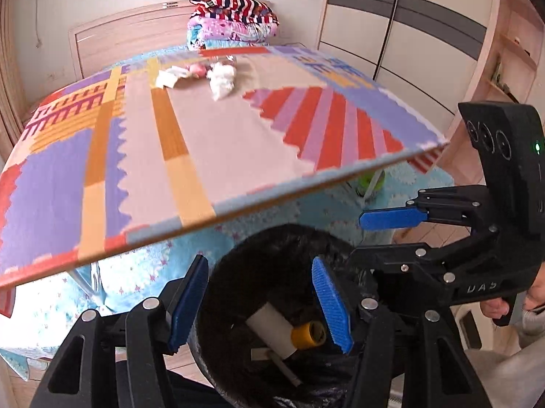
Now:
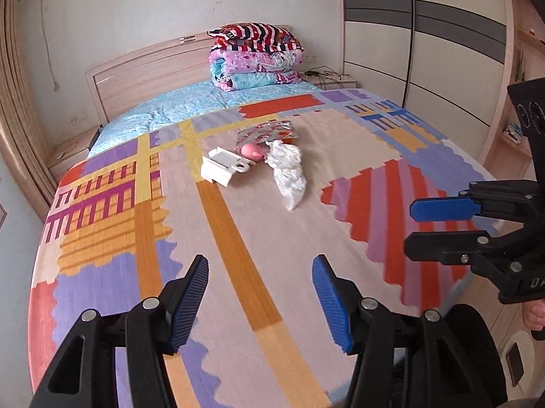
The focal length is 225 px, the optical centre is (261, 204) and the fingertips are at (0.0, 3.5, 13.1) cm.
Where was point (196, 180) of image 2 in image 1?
[151, 88]
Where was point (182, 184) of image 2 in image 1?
[140, 90]
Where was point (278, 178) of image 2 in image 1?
[212, 83]
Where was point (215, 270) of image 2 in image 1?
[149, 129]
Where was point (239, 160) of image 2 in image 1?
[185, 71]
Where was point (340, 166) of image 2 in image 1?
[267, 83]
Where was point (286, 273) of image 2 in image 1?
[201, 129]
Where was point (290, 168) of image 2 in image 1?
[223, 77]
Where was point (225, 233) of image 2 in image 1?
[163, 111]
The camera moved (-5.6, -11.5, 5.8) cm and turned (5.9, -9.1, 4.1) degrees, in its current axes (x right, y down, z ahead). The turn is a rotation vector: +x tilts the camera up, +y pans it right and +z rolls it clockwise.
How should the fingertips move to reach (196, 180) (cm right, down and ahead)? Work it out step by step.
In image 1: (151, 88)
Lens distortion: too large to triangulate
Depth by eye ≈ 28.5 cm
Right of the camera ≈ -8.5 cm
Down from the camera ≈ -3.1 cm
Offset = (right, down, depth) - fingertips = (-8.5, -3.1, 28.5) - (0.0, 3.5, 13.1) = (-8.5, -6.6, 15.4) cm
If I closed now, would that point be between the fingertips? no
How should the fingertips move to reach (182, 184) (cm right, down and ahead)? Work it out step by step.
In image 1: (140, 90)
Lens distortion: too large to triangulate
Depth by eye ≈ 28.3 cm
Right of the camera ≈ -10.4 cm
Down from the camera ≈ -2.7 cm
Offset = (right, down, depth) - fingertips = (-10.4, -2.7, 28.3) - (0.0, 3.5, 13.1) = (-10.4, -6.2, 15.2) cm
If I closed now, would that point be between the fingertips? no
